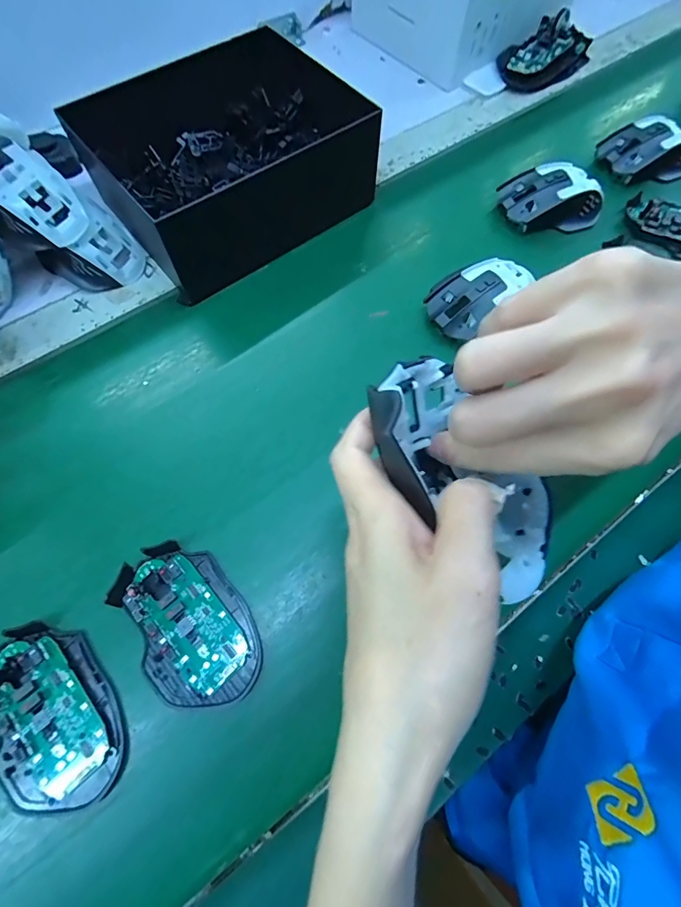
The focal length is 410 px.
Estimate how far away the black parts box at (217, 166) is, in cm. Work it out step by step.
Edge pixels: (132, 236), (371, 100)
True size: about 26.7 cm
Size in the image = sqrt((371 - 132)^2 + (236 - 100)^2) = 275 px
Depth = focal length * true size / size in the image = 410 * 26.7 / 275 = 39.8 cm
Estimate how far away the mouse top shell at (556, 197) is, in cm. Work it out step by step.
Edge pixels: (497, 197), (603, 197)
True size: about 11.0 cm
Size in the image = 603 - 497 = 106 px
Depth = focal length * true size / size in the image = 410 * 11.0 / 106 = 42.5 cm
